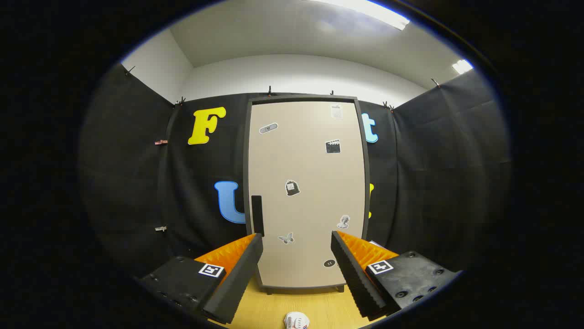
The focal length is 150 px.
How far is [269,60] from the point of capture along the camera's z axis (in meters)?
1.04

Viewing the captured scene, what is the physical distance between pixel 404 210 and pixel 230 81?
1.84 metres

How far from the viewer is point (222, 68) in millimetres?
980

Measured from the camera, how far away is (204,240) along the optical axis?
765mm

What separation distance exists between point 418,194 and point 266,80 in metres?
1.55

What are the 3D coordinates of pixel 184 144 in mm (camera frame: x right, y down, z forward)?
(-780, -211, 815)

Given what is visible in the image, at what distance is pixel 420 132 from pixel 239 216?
138.2 centimetres

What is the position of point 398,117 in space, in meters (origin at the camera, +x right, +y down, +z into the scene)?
(0.858, -0.509, 0.967)

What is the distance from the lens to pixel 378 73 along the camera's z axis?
117.1cm

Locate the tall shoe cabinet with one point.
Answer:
[305,192]

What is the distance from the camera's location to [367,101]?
111.3 centimetres

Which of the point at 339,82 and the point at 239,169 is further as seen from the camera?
the point at 339,82

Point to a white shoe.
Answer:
(296,321)

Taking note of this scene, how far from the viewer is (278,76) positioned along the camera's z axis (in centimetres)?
103.1

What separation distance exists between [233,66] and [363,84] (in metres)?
1.27

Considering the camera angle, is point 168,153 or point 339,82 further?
point 339,82

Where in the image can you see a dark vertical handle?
(257, 214)

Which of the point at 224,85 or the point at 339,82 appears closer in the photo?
the point at 224,85

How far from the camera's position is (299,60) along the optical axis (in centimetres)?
108.3

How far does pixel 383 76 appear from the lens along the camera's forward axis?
46.13 inches
